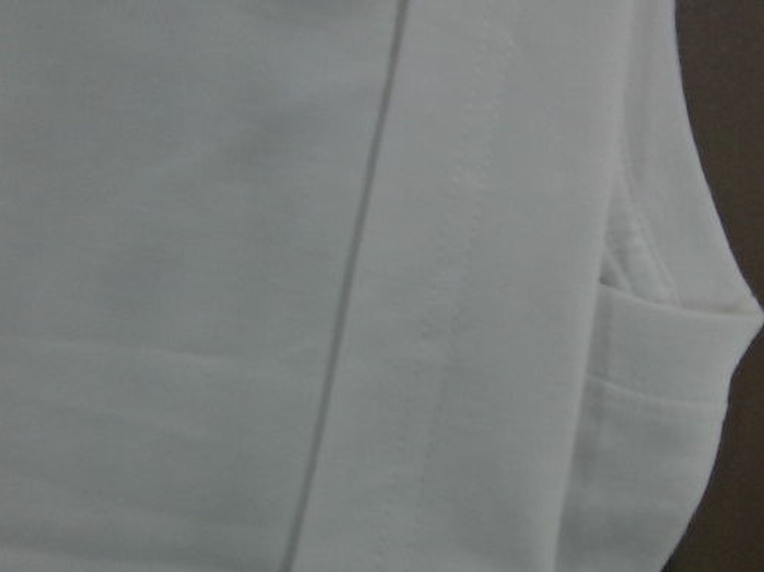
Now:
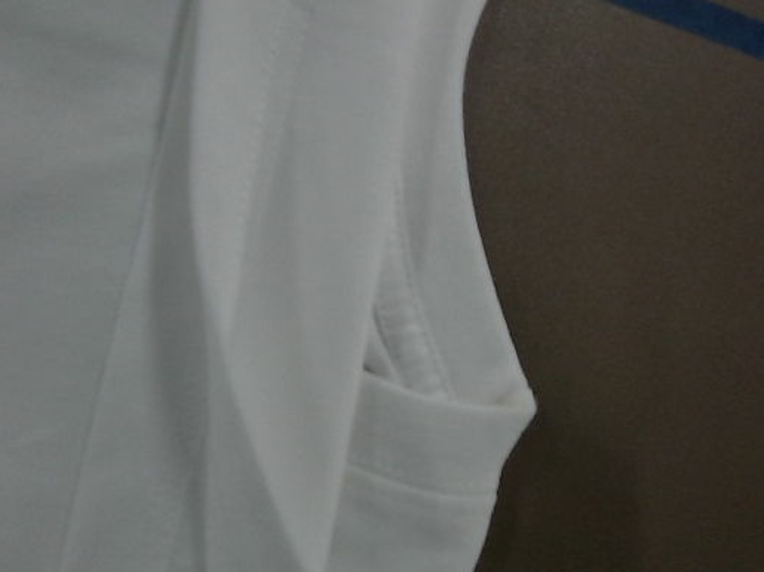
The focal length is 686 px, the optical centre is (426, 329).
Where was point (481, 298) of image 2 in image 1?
[701, 210]
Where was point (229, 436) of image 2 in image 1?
[476, 347]
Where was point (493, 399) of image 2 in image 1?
[719, 308]
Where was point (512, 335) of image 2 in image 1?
[730, 247]
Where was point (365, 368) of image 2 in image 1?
[600, 280]
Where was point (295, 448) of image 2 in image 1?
[538, 357]
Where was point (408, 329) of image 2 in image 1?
[636, 241]
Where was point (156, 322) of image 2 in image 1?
[405, 238]
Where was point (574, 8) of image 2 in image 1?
out of view
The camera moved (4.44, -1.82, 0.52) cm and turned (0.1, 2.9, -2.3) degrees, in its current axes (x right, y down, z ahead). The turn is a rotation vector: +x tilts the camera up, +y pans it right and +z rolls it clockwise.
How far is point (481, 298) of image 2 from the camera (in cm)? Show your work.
In image 1: (701, 210)
Lens distortion: small
With the camera's turn undone = (701, 210) rotated by (-0.1, -2.9, 2.3) degrees = (666, 224)
Disparity in x = 666 - 481 = 185 px
Pixels from centre = 666 - 426 = 240 px
Depth = (focal length * move right - pixels from centre * move ahead) / disparity = (686 * 4.44 - 240 * 0.52) / 185 = (3045.84 - 124.8) / 185 = 2921.04 / 185 = 15.8 cm
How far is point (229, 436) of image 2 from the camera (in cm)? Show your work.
In image 1: (476, 347)
Lens distortion: small
With the camera's turn undone = (476, 347) rotated by (-0.1, -2.9, 2.3) degrees = (440, 349)
Disparity in x = 440 - 229 = 211 px
Pixels from centre = 440 - 426 = 14 px
Depth = (focal length * move right - pixels from centre * move ahead) / disparity = (686 * 4.44 - 14 * 0.52) / 211 = (3045.84 - 7.28) / 211 = 3038.56 / 211 = 14.4 cm
